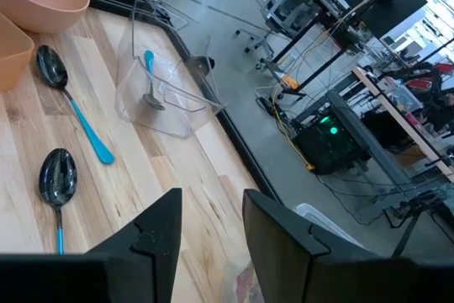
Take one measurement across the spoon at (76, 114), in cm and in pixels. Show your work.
Physical span ≈ 19.5 cm
Opposite edges: (39, 46), (102, 162)
Apparent span = √((102 − 39)² + (162 − 46)²) = 132 px
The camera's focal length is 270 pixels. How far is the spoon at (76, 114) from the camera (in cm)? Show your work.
Distance from the camera = focal length × physical span / apparent span = 270 × 19.5 / 132 = 39.9 cm
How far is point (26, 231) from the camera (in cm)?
28.1
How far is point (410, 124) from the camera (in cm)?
245.1
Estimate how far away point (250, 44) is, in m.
3.917
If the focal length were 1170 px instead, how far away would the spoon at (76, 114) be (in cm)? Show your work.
Distance from the camera = focal length × physical span / apparent span = 1170 × 19.5 / 132 = 172.8 cm
